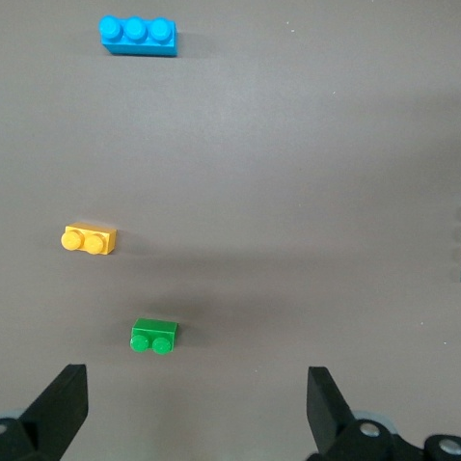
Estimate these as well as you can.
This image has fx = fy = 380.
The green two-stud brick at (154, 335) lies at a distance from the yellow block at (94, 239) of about 16.2 cm.
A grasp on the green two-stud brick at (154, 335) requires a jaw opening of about 4.2 cm.
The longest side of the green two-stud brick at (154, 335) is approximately 6.4 cm.
